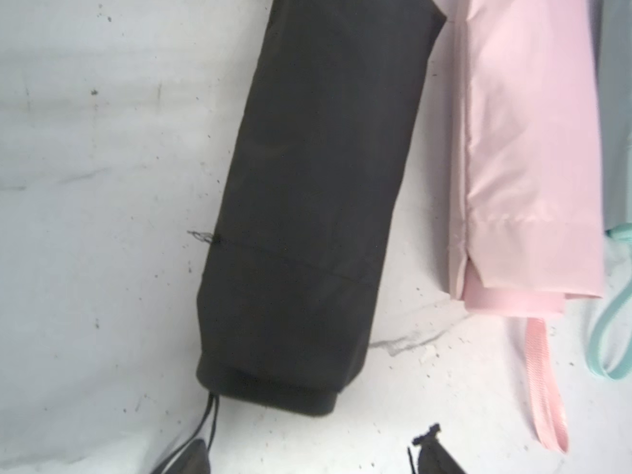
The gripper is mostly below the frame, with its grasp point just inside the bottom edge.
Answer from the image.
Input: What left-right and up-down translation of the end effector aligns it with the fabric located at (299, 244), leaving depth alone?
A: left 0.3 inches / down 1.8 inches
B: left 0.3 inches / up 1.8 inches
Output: B
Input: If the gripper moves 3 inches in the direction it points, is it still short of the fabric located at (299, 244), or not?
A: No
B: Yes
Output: A
